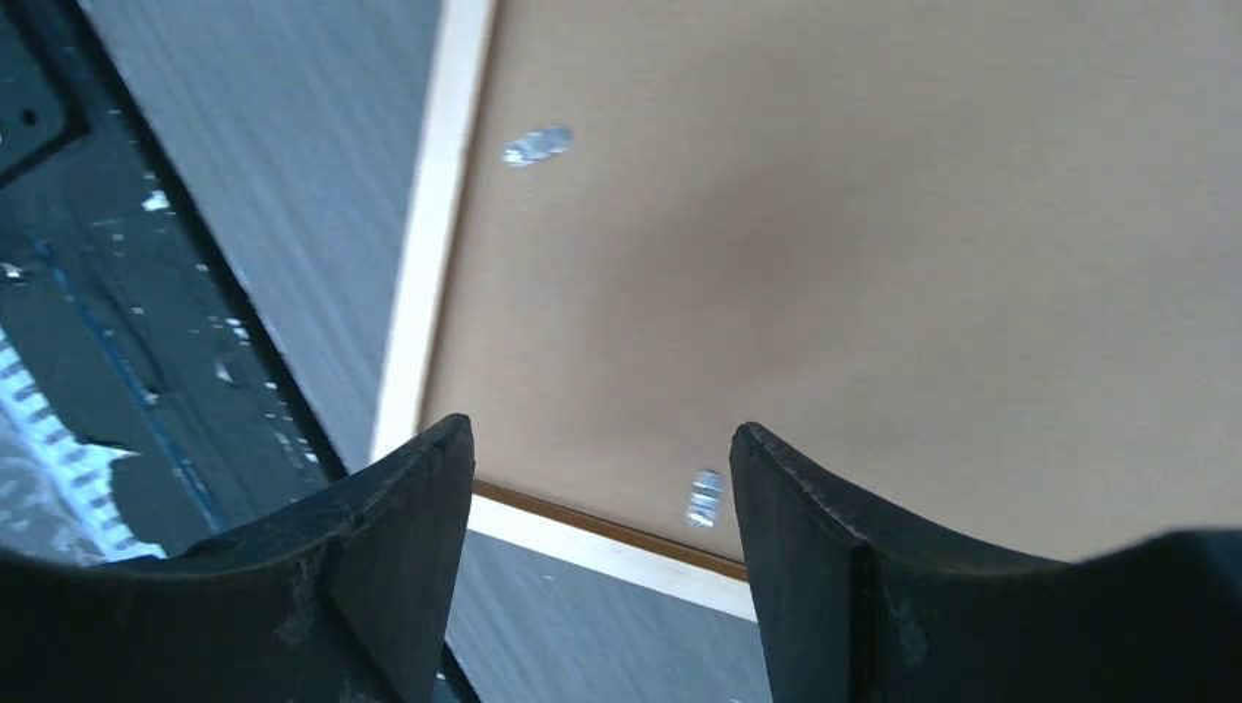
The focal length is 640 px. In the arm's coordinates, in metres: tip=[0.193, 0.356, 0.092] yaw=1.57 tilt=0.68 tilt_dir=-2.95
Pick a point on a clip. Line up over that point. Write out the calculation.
Clip: pixel (705, 500)
Spot straight below the gripper: (638, 364)
Error right in the picture: about 0.025 m
Error up in the picture: about -0.051 m
Picture right, in the arm's axes = (cos(yaw), sin(yaw)) = (cos(1.57), sin(1.57)) = (0.001, 1.000)
Picture up, in the arm's axes = (-sin(yaw), cos(yaw)) = (-1.000, 0.001)
Move = error right * picture right + error up * picture up = 0.025 * (0.001, 1.000) + (-0.051) * (-1.000, 0.001) = (0.051, 0.025) m
Target = tip + move = (0.193, 0.356) + (0.051, 0.025) = (0.244, 0.381) m
Distance to move = sqrt(0.051^2 + 0.025^2) = 0.057 m
Lined up already (within 0.02 m)? 0.057 >= 0.02, so no
